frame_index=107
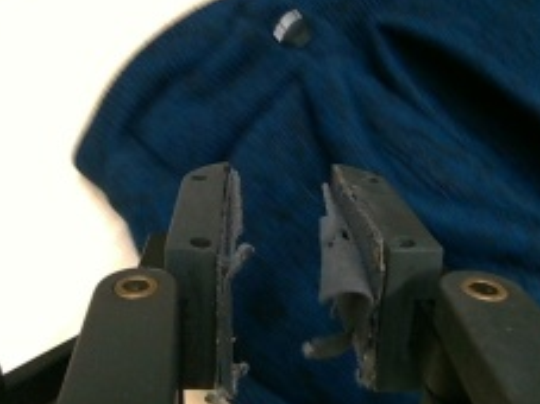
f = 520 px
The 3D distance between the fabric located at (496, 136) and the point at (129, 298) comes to 6 inches.
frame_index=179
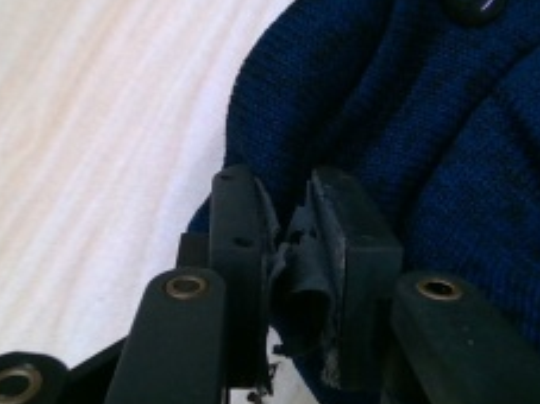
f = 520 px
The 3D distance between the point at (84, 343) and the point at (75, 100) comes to 3 inches.
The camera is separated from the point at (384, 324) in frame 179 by 3 inches.
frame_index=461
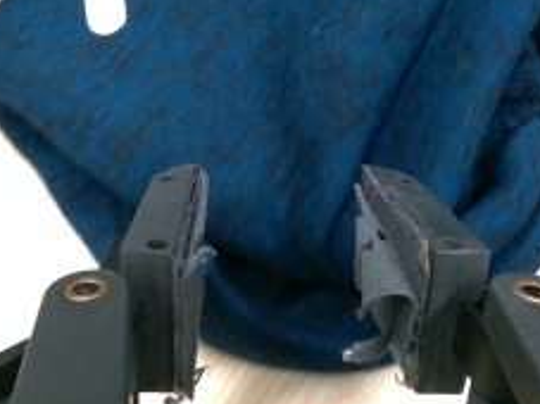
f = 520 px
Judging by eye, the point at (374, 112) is 5 inches from the camera.
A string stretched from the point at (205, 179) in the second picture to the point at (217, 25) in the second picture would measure 2 inches.
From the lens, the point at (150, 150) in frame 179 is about 7 inches away.
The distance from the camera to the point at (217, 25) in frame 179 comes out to 7 inches.
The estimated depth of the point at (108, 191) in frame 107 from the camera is 6 inches.
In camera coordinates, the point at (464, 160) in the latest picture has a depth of 5 inches.
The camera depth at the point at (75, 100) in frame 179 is 7 inches.
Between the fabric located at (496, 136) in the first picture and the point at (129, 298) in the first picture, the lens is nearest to the point at (129, 298) in the first picture.
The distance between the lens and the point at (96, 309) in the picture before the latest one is 7 inches.
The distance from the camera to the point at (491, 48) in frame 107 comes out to 7 inches.
